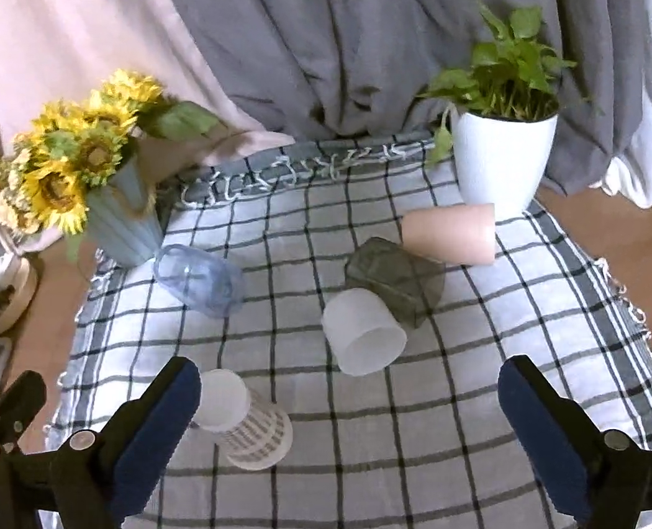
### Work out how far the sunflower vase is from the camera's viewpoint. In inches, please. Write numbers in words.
Nineteen inches

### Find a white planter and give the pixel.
(502, 164)

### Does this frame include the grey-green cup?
Yep

